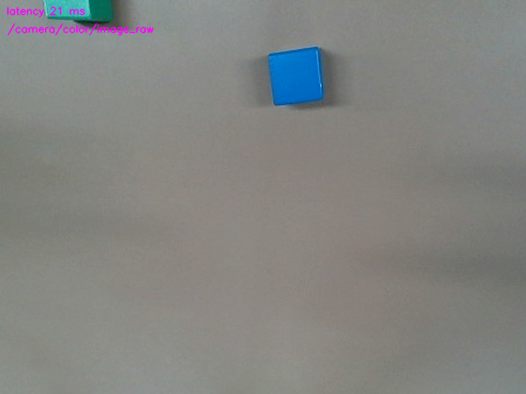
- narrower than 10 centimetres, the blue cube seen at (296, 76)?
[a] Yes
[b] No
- a
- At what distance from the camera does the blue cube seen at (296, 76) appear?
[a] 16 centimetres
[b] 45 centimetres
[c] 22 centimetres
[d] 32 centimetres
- b
